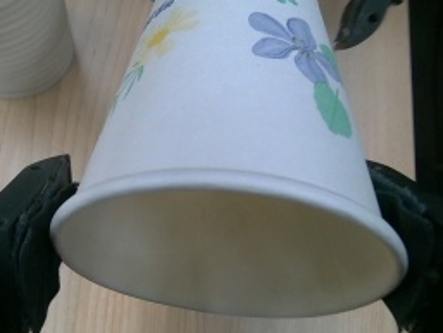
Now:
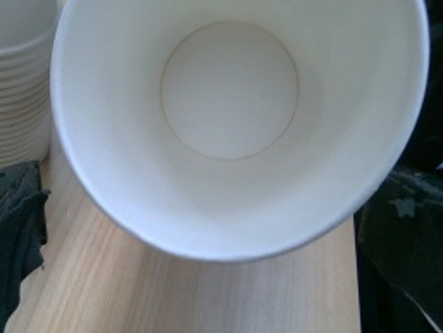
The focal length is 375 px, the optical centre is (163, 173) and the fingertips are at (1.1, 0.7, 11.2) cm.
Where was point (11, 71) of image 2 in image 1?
out of view
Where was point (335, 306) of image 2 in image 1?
[388, 149]
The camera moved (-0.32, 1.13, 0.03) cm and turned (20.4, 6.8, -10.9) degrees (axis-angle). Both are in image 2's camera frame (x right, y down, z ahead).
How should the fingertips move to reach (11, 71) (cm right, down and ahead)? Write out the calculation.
In image 1: out of view, so can't triangulate
Depth by eye ~ 15.6 cm
Right of the camera = (x - centre x) * depth / focal length = (11 - 163) * 15.6 / 375 = -6.3 cm
Down from the camera = (y - centre y) * depth / focal length = (71 - 173) * 15.6 / 375 = -4.2 cm
Offset = (right, down, depth) - fingertips = (-6.3, -4.2, 15.6) - (1.1, 0.7, 11.2) = (-7.4, -4.9, 4.4) cm
Between the fingers? no
